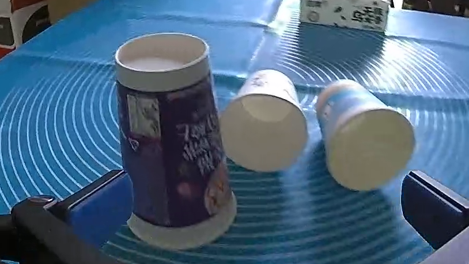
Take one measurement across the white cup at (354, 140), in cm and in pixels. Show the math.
Actual span ≈ 6.6 cm
Edge pixels: (331, 174), (382, 102)
Span in pixels = √((382 − 331)² + (174 − 102)²) = 88 px
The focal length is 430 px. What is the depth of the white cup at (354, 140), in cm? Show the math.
Distance = focal length × actual span ÷ span in pixels = 430 × 6.6 ÷ 88 = 32.2 cm
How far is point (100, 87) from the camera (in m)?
0.457
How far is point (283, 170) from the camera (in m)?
0.347
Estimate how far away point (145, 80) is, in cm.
22.7
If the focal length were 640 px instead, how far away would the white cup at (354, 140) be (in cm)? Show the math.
Distance = focal length × actual span ÷ span in pixels = 640 × 6.6 ÷ 88 = 48.0 cm
